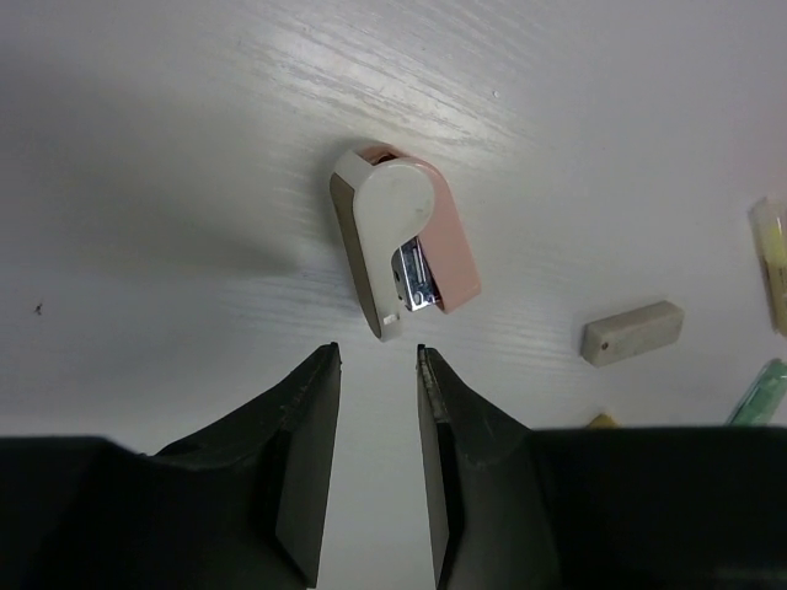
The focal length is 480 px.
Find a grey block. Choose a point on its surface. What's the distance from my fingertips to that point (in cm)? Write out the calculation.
Where the fingertips would meet: at (376, 356), depth ~ 14.9 cm
Grey block: at (612, 338), depth ~ 23.5 cm
Forward = object depth - fingertip depth = 23.5 - 14.9 = 8.6 cm
Right of the fingertips ~ 11.2 cm
Down from the fingertips ~ 0.2 cm
Distance = sqrt(forward**2 + right**2 + down**2) = sqrt(8.6**2 + 11.2**2 + 0.2**2) = 14.1 cm
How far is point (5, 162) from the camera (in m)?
0.13
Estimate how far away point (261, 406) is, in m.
0.10
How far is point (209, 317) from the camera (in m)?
0.17
